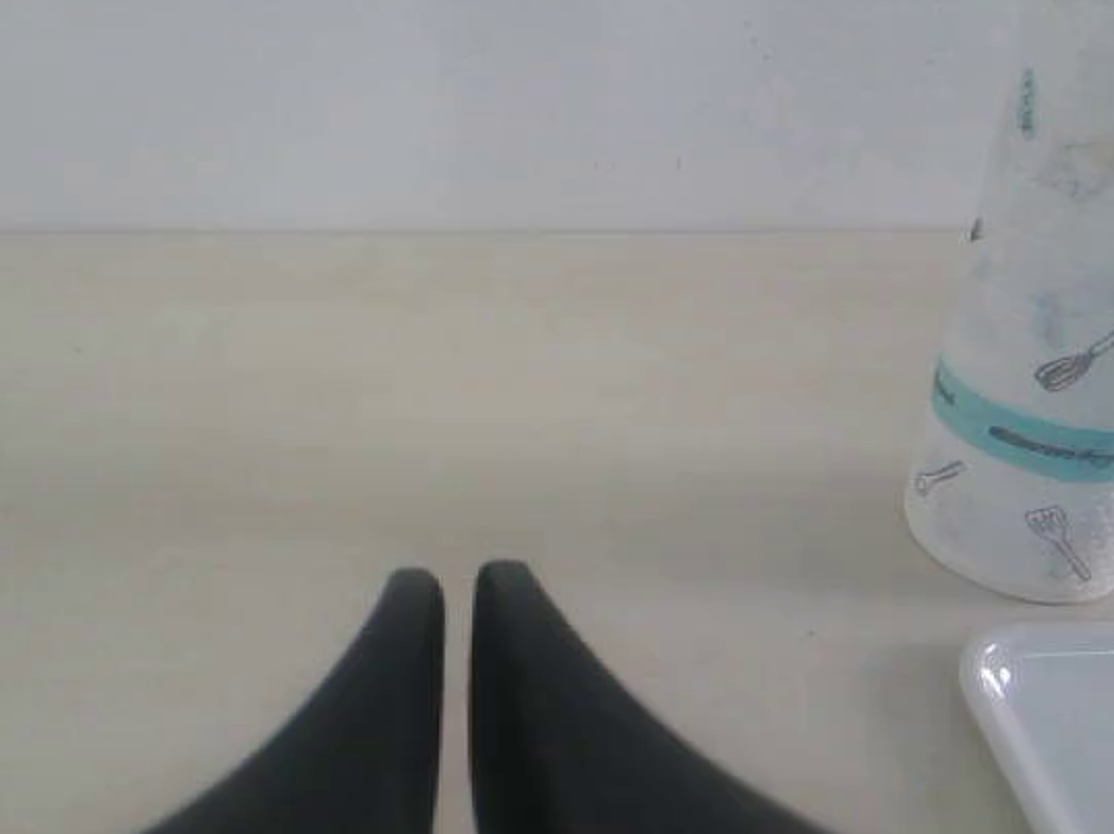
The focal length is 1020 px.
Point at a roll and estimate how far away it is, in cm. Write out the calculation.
Pixel: (1040, 359)
Edge pixels: (1013, 73), (1013, 597)
Size in pixels = 597 - 73 = 524 px
Real size ~ 18.6 cm
Distance from the camera = focal length * real size / size in pixels = 1020 * 18.6 / 524 = 36.2 cm
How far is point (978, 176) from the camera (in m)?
0.649
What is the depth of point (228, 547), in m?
0.414
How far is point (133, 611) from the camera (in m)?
0.384
